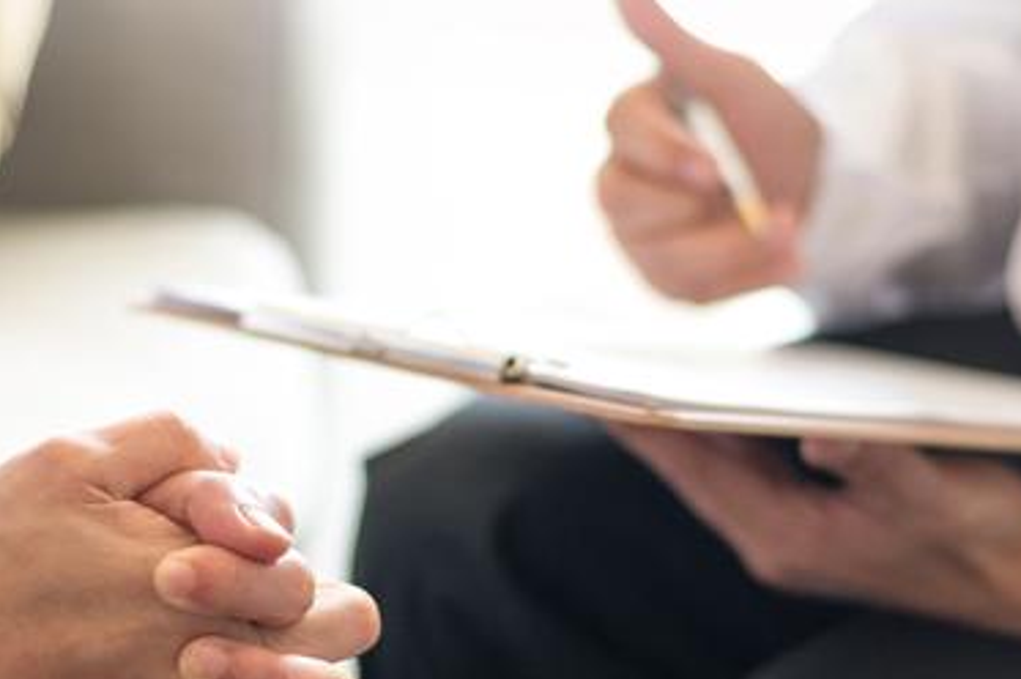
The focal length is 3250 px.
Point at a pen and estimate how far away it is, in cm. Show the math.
Location: (729, 165)
Edge pixels: (693, 99), (765, 231)
Apparent span = √((765 − 693)² + (231 − 99)²) = 150 px
Actual span ≈ 6.5 cm
Distance = focal length × actual span ÷ apparent span = 3250 × 6.5 ÷ 150 = 140.8 cm
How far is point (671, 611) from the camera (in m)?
1.36
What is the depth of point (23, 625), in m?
1.05
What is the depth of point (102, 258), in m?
1.68
